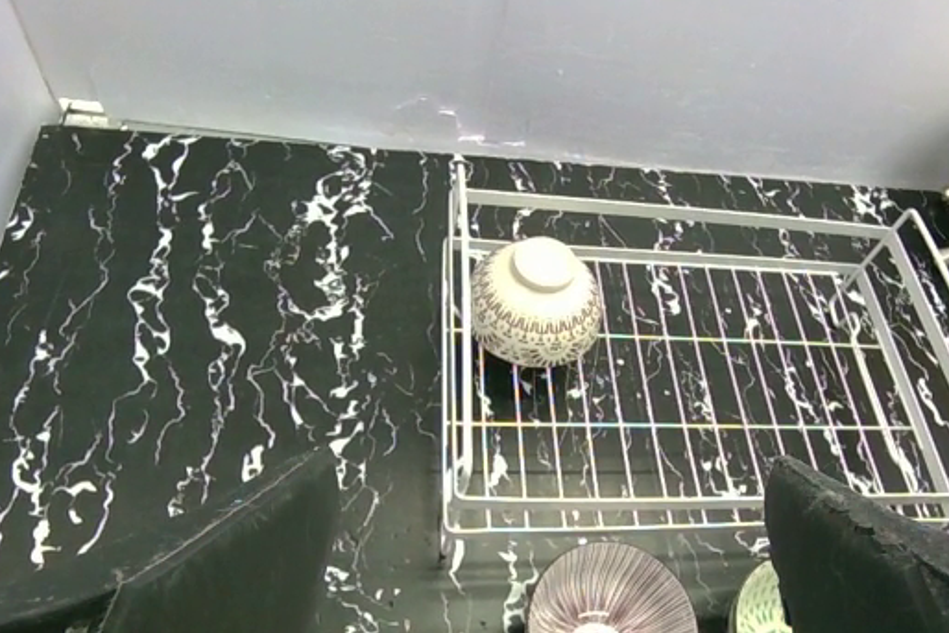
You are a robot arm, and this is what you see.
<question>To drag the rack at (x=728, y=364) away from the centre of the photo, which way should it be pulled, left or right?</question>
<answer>right</answer>
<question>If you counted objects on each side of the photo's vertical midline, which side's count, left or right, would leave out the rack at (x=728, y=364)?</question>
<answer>left</answer>
